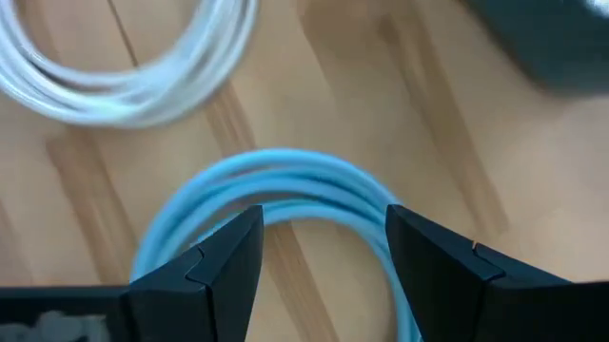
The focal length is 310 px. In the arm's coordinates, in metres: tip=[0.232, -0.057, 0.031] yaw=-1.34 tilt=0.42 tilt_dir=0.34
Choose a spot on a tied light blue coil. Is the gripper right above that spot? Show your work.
Tied light blue coil: pixel (337, 194)
Where the gripper would land: (328, 213)
Offset right in the image ~ 0.004 m
Offset up in the image ~ 0.009 m
Image right, in the arm's axes = (cos(yaw), sin(yaw)) = (cos(-1.34), sin(-1.34)) = (0.229, -0.973)
Image up, in the arm's axes = (-sin(yaw), cos(yaw)) = (0.973, 0.229)
Move = offset right * image right + offset up * image up = 0.004 * (0.229, -0.973) + 0.009 * (0.973, 0.229) = (0.010, -0.002) m
Target = tip + move = (0.232, -0.057) + (0.010, -0.002) = (0.242, -0.059) m
Distance to move = sqrt(0.010**2 + (-0.002)**2) = 0.010 m
Lined up (within 0.02 m)? 0.010 < 0.02, so yes
